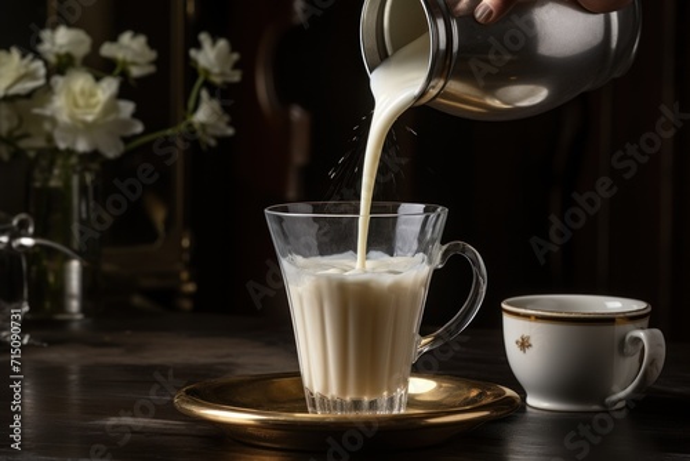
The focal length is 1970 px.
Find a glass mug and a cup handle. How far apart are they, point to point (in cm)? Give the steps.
Glass mug: pixel (367, 298), depth: about 105.6 cm
Cup handle: pixel (468, 304), depth: about 108.5 cm
Gap in the image plane: about 5.6 cm
Depth gap = 108.5 - 105.6 = 2.9 cm
Total distance = sqrt(gap in the image plane^2 + depth gap^2) = sqrt(5.6^2 + 2.9^2) = 6.3 cm
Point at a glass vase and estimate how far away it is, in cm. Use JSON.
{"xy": [62, 236], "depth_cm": 146.4}
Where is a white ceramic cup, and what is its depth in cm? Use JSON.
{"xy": [581, 349], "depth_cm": 109.0}
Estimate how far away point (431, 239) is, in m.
1.068
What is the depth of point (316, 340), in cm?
107.1
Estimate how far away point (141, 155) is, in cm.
194.1
